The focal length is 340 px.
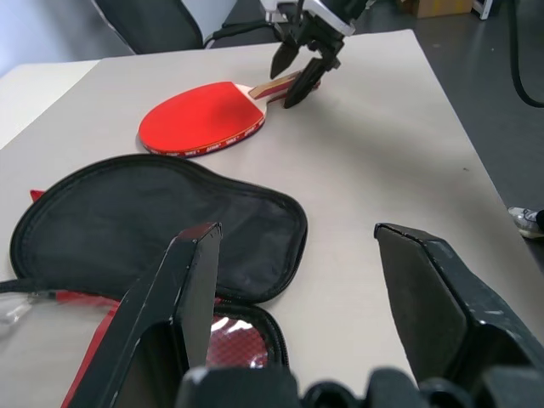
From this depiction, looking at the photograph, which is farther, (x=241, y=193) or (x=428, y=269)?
(x=241, y=193)

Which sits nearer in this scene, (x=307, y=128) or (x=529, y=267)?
(x=529, y=267)

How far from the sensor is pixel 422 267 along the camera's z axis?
7.5 centimetres

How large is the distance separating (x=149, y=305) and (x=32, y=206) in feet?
1.184

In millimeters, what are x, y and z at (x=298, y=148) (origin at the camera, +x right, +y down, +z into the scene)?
(30, -67, 380)

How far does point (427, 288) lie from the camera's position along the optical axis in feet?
0.236

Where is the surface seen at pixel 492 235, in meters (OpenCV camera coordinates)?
(0.176, 0.022, 0.264)

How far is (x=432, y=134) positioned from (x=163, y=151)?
310 mm

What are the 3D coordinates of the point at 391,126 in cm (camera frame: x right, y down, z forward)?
(13.7, -9.3, 38.4)

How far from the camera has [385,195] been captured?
30.9 cm

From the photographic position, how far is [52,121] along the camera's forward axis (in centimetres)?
52.7

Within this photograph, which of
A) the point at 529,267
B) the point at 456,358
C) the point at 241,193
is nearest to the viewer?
the point at 456,358

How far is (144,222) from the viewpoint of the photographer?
31.3 centimetres

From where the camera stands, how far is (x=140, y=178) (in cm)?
36.2

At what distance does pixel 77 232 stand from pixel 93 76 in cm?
47.4

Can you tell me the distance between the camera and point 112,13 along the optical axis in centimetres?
88.9

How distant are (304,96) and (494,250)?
28.8cm

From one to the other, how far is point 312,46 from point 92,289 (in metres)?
0.343

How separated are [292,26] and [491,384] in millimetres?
403

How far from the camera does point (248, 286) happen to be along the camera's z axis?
0.248 metres

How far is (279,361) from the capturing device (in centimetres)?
20.4

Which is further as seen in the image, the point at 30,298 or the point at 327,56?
the point at 327,56

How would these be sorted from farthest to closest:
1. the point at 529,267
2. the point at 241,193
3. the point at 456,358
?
the point at 241,193 → the point at 529,267 → the point at 456,358
